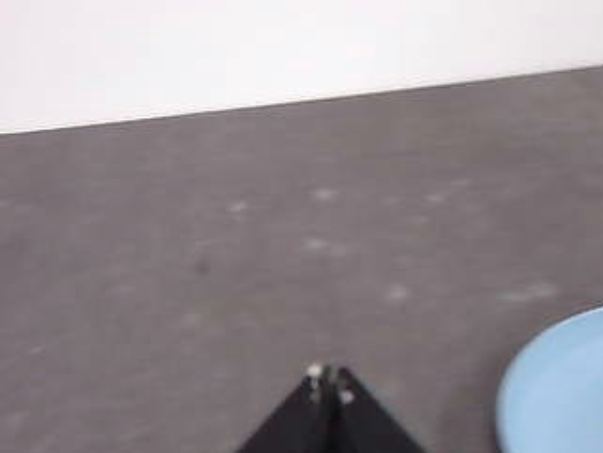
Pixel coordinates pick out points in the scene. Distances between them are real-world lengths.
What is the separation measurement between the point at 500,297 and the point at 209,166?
0.950 feet

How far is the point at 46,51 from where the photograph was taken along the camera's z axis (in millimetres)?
764

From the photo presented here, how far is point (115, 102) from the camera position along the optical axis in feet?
2.60

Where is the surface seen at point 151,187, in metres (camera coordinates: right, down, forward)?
(-0.118, -0.031, 0.674)

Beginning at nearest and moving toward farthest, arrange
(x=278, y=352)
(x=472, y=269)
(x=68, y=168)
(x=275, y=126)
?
(x=278, y=352) < (x=472, y=269) < (x=68, y=168) < (x=275, y=126)

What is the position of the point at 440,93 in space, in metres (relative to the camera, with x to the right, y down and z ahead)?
(0.132, -0.127, 0.807)

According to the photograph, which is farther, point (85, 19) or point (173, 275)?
point (85, 19)

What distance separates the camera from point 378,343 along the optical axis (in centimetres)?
47.4

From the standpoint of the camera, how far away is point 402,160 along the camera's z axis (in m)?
0.68

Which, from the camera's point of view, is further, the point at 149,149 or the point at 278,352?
the point at 149,149

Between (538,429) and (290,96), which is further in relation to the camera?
(290,96)

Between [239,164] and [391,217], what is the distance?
0.16m

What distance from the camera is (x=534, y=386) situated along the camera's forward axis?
410 millimetres

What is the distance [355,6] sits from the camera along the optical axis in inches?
30.73

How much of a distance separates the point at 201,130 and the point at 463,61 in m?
0.26

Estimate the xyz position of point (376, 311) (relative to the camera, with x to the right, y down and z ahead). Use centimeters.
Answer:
(4.4, 5.0, 50.2)

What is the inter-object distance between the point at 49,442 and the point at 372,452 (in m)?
0.36

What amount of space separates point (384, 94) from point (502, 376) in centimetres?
42.5

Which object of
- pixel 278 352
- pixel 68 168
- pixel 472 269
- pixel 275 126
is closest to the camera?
pixel 278 352

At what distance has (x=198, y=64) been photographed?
0.79m

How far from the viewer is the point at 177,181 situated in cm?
68.1

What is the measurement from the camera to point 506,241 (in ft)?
1.84

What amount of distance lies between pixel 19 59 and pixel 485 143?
1.356ft
